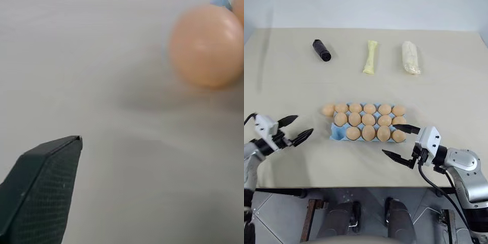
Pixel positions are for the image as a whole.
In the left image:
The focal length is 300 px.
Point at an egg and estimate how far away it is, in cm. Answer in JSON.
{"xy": [208, 46], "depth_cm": 13.9}
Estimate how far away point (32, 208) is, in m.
0.064
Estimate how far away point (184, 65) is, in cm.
14.8
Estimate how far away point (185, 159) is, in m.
0.129
